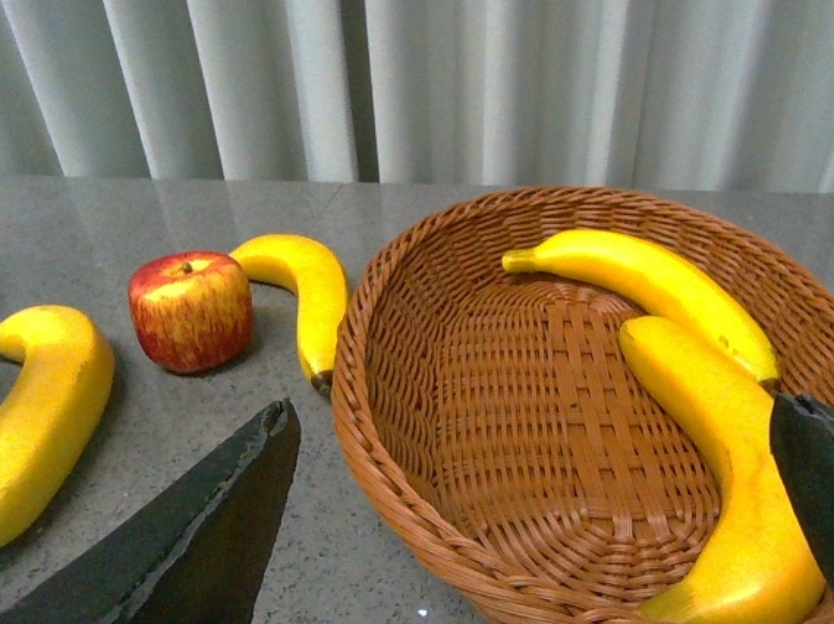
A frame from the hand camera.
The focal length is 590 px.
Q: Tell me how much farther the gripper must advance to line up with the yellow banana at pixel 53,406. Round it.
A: 14 cm in the pointing direction.
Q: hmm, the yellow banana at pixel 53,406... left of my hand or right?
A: The yellow banana at pixel 53,406? left.
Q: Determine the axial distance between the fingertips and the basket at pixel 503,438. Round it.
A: Something like 14 cm.
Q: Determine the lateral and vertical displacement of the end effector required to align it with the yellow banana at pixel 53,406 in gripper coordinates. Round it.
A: Move the gripper 21 cm left and 12 cm down.
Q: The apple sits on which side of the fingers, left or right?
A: That's left.
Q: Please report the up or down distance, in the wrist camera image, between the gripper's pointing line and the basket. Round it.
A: You need 15 cm down.
